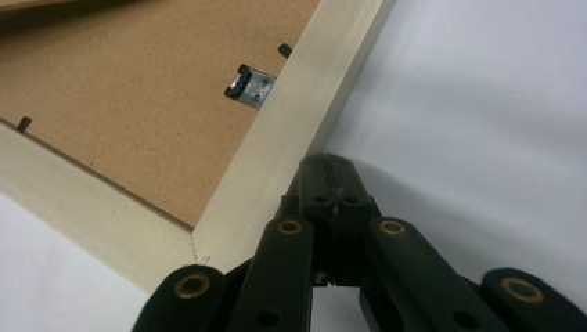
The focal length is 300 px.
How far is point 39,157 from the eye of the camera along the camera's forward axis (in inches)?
5.51

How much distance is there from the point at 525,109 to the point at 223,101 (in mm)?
120

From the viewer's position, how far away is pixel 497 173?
0.104 m

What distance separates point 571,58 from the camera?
0.110m

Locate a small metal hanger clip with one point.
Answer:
(249,86)

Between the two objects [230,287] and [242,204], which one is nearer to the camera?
[230,287]

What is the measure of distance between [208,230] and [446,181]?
86 millimetres

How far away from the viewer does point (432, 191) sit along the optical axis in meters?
0.106

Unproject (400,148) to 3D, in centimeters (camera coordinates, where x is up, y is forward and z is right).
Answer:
(0.6, 11.2, 4.0)

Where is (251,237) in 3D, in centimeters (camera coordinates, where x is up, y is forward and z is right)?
(-2.4, 9.9, -1.4)

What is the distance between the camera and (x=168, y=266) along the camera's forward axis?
0.099m

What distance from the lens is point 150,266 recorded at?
0.324 ft

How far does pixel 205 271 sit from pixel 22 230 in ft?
0.388

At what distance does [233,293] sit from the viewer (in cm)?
6.1

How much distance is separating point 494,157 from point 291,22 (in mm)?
98

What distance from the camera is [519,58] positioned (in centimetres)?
11.3

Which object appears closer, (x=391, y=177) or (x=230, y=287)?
(x=230, y=287)

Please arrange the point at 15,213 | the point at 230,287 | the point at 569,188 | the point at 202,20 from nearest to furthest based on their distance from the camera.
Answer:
the point at 230,287 < the point at 569,188 < the point at 15,213 < the point at 202,20
